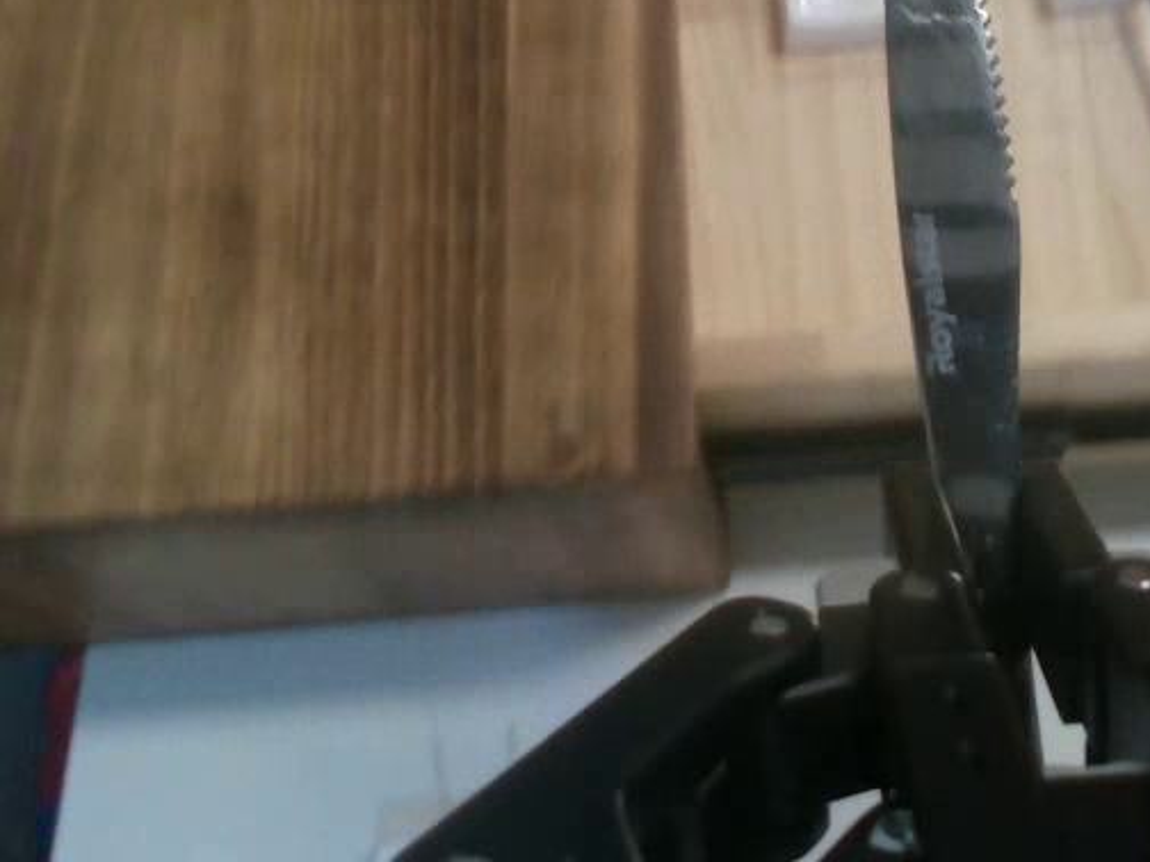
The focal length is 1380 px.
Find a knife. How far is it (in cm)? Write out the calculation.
Pixel: (950, 144)
Endpoints: (897, 186), (1009, 175)
Size in the image = sqrt((1009 - 897)^2 + (186 - 175)^2) = 113 px
Actual size: about 1.3 cm
Depth = focal length * actual size / size in the image = 1380 * 1.3 / 113 = 15.9 cm
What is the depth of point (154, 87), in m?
0.40
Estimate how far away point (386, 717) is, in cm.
46.4
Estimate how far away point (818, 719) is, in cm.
12.9
